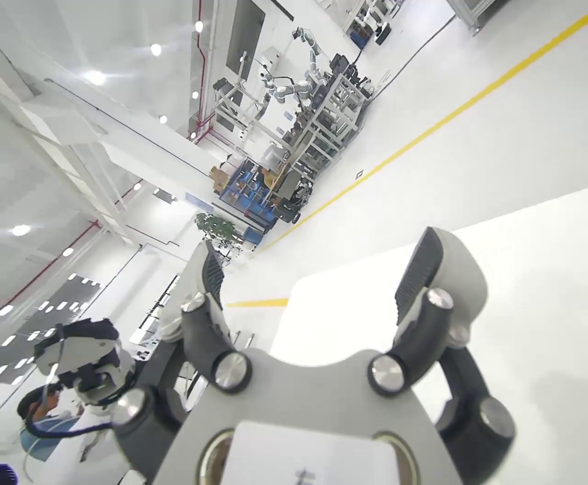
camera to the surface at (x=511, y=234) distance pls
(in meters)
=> approximately 0.275 m
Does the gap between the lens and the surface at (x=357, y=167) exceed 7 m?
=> no
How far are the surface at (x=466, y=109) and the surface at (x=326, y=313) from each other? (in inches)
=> approximately 74.8 in
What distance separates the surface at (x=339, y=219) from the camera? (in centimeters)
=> approximately 242.8 cm
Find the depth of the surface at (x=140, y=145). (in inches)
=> approximately 185.3 in
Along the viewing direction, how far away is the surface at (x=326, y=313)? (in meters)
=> approximately 0.525 m
